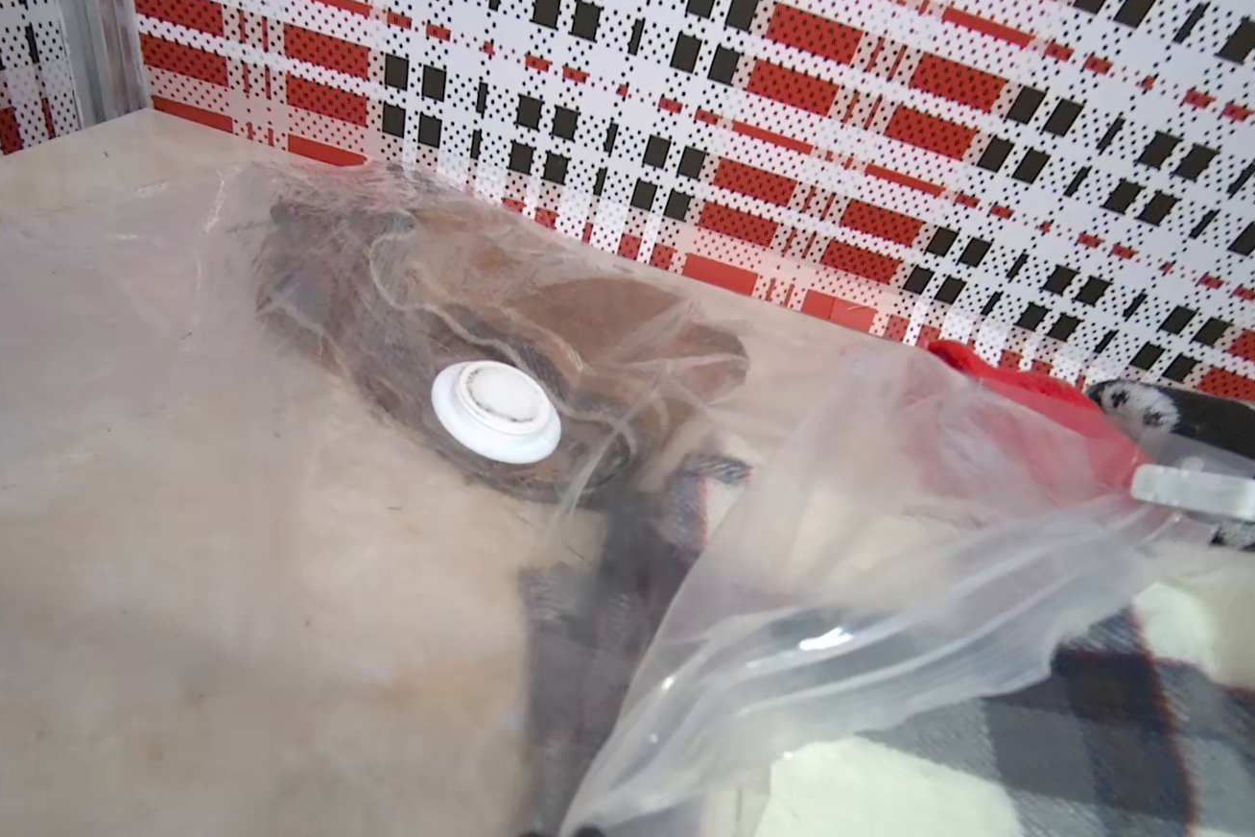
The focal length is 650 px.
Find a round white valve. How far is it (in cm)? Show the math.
Location: (491, 404)
Opposite edges: (434, 380), (559, 442)
Apparent span = √((559 - 434)² + (442 - 380)²) = 140 px
Physical span ≈ 6.4 cm
Distance from the camera = focal length × physical span / apparent span = 650 × 6.4 / 140 = 29.7 cm
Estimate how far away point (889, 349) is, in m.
0.508
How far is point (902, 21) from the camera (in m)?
0.468
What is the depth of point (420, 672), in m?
0.214
